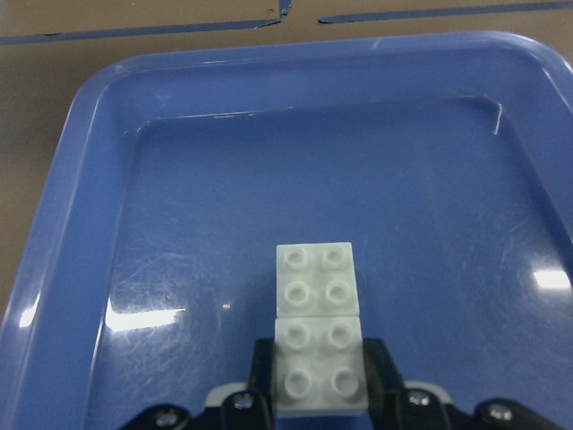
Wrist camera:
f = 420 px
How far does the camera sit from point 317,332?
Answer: Point 317,332 sits about 154 millimetres away.
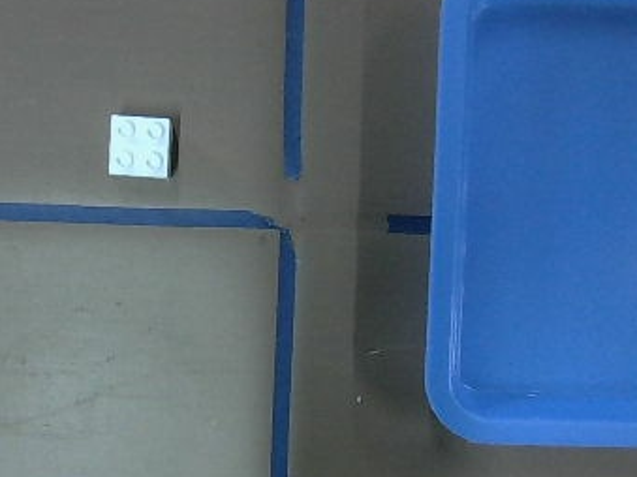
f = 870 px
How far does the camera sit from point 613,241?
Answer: Point 613,241 sits about 515 millimetres away.
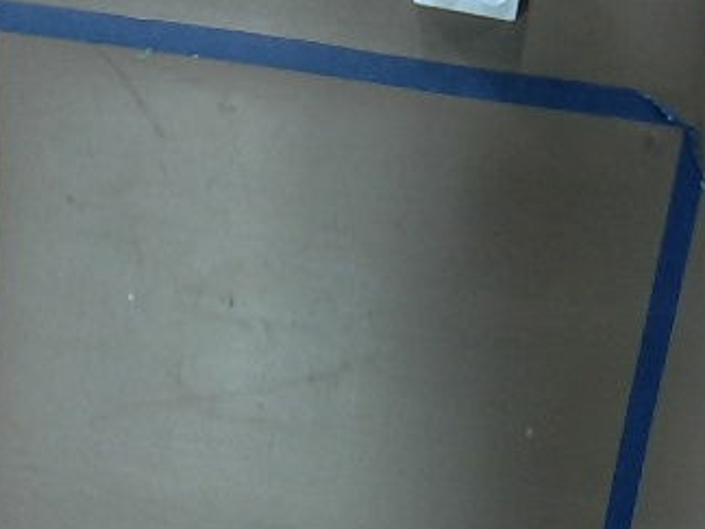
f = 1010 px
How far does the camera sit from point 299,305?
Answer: Point 299,305 sits about 361 millimetres away.
